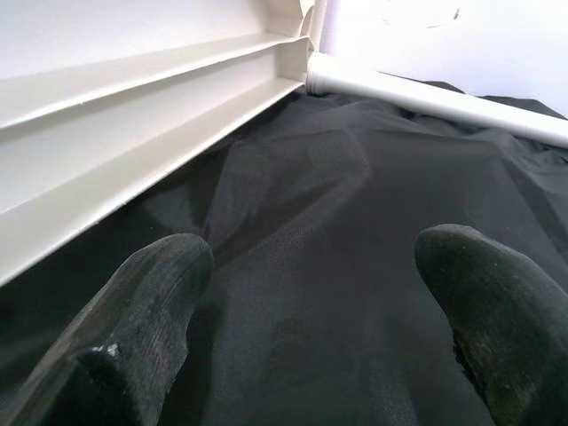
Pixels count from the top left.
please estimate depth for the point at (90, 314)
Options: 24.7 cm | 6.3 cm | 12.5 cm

6.3 cm

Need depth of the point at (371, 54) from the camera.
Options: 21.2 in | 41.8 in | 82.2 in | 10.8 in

21.2 in

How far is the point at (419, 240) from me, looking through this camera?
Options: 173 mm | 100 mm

100 mm

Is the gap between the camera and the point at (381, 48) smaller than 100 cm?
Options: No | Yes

Yes

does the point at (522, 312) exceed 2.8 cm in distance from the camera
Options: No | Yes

Yes

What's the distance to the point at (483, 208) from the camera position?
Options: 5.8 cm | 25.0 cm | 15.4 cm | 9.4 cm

25.0 cm

